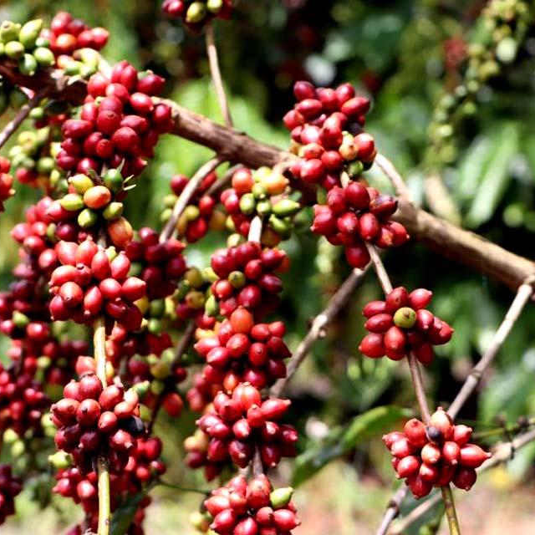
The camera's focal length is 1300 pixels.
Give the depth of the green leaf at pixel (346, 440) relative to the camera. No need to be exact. Roughly 82 cm from the viewpoint.
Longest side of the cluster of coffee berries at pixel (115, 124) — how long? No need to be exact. 6 cm.
